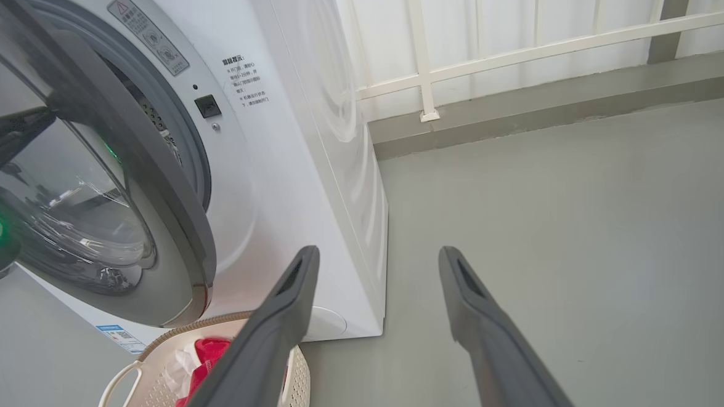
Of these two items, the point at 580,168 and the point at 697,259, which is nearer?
the point at 697,259

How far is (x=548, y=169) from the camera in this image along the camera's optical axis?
0.84m

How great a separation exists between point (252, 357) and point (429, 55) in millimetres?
1212

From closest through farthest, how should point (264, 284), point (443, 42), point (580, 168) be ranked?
point (264, 284) → point (580, 168) → point (443, 42)

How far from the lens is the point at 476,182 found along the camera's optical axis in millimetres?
892

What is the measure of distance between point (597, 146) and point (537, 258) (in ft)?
1.64

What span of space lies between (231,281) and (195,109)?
0.27m

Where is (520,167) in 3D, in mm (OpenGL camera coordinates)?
(476, 108, -894)

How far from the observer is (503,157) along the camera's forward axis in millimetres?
958

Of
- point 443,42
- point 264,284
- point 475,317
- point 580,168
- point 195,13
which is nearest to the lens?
point 475,317

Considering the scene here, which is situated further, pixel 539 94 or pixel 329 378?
pixel 539 94

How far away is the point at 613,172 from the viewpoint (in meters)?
0.75

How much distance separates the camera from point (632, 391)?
0.39m

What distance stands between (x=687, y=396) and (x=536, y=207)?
450mm

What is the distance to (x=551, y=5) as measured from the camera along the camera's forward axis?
38.24 inches

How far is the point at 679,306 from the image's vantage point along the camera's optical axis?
1.482ft

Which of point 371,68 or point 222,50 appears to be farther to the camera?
point 371,68

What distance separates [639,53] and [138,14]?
1526 millimetres

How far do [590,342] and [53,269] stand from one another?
82.7 cm

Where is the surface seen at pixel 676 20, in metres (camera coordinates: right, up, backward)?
(1.008, 0.590, -0.888)

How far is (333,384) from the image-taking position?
0.52m

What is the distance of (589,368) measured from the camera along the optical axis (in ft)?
1.40

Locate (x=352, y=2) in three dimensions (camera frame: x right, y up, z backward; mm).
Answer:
(-31, 682, -1018)
